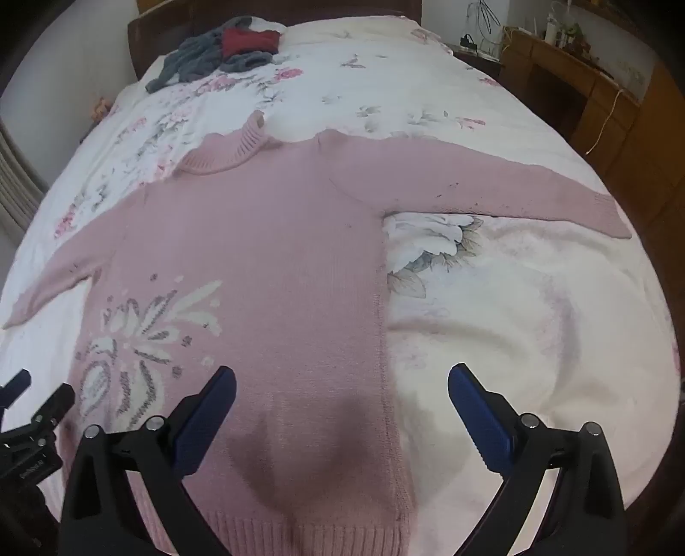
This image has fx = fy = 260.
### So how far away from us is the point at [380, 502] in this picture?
15 centimeters

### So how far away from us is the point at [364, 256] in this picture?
24 centimeters

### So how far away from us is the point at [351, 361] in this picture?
20 centimeters

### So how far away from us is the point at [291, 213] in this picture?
29 centimeters

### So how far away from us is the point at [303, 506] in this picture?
15 centimeters

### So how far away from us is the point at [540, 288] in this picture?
21 centimeters

